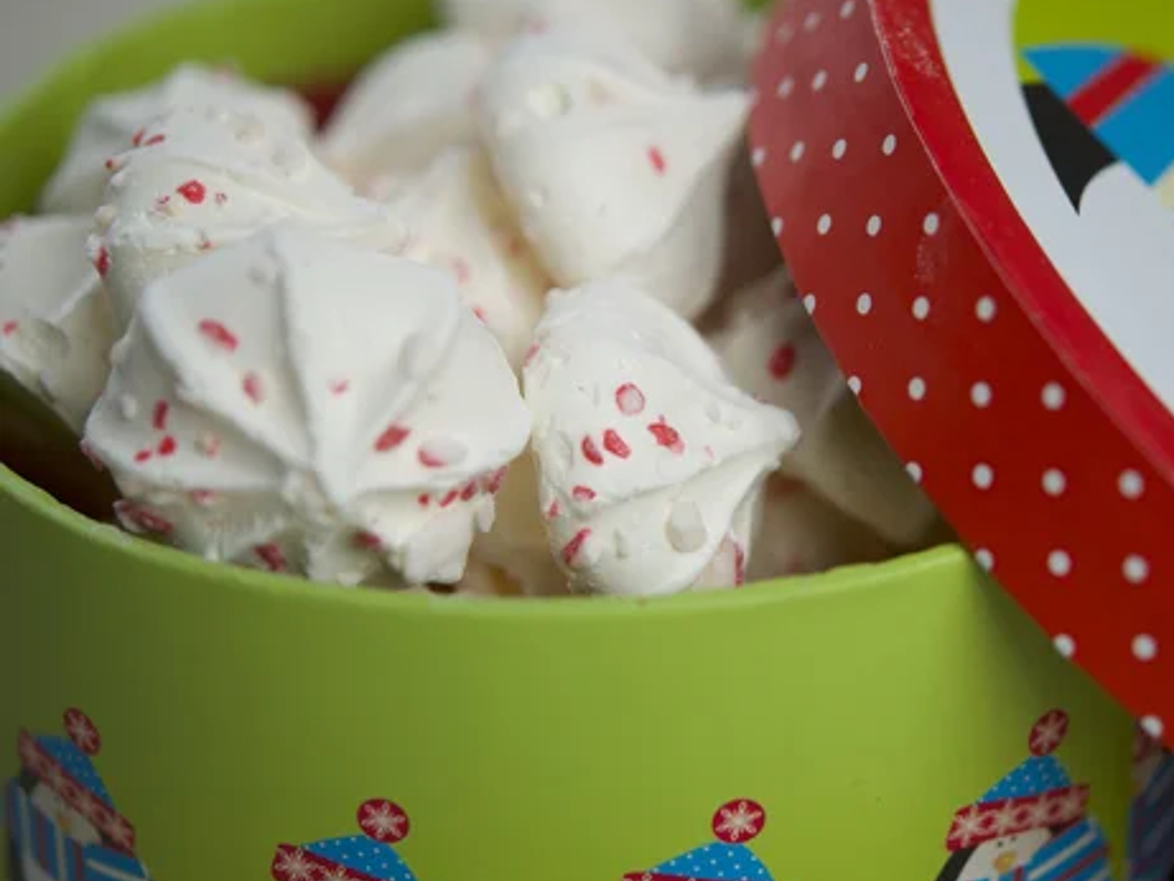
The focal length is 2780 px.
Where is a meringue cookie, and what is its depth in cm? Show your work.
Position in the image: (311, 411)
Endpoints: (108, 385), (520, 446)
Size in pixels = sqrt((520 - 108)**2 + (446 - 385)**2) = 416 px
Actual size ~ 4.0 cm
Depth = focal length * actual size / size in pixels = 2780 * 4.0 / 416 = 26.7 cm
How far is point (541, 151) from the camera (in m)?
0.309
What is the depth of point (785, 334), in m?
0.307
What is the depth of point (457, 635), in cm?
26.5
